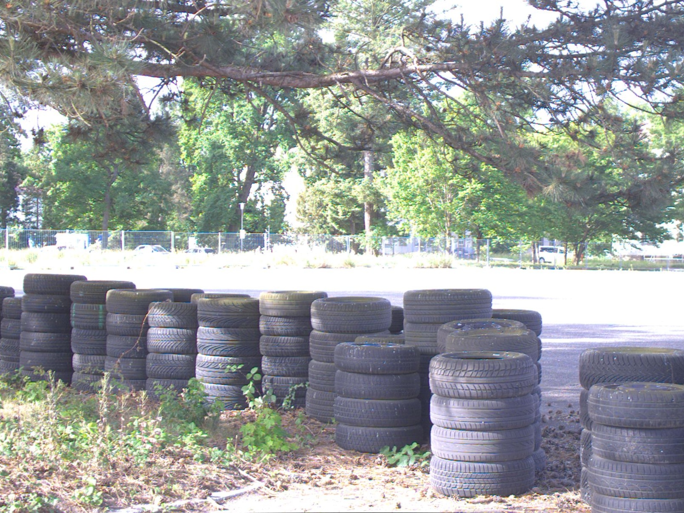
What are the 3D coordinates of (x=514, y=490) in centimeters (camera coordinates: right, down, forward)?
(100, 135, 847)

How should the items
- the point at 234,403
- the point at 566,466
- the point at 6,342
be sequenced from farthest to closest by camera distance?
the point at 6,342 → the point at 234,403 → the point at 566,466

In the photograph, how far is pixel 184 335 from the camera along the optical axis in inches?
511

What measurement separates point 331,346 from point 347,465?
204cm

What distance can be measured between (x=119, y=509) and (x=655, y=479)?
2.82 meters

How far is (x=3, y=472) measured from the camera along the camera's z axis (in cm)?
809

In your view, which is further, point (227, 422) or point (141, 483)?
point (227, 422)

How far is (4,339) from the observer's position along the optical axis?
1526 centimetres

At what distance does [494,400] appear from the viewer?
27.8 feet

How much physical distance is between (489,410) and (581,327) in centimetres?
1708

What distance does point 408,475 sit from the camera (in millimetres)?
9567

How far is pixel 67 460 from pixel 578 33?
536 centimetres

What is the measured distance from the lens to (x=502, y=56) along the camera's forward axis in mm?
10649

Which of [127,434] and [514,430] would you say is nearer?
[514,430]

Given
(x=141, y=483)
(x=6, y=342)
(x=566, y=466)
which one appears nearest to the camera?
(x=141, y=483)

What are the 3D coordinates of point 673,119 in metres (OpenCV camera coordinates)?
(2.38, -0.98, 10.47)

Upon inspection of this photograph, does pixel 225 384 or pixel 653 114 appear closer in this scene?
pixel 653 114

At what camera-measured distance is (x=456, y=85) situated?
10.9m

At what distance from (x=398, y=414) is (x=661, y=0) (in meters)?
3.71

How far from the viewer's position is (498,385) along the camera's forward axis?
27.8ft

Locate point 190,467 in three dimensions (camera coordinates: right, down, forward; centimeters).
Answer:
(-92, 127, 891)

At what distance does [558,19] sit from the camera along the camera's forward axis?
1169 centimetres

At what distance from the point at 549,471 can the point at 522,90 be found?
2876mm
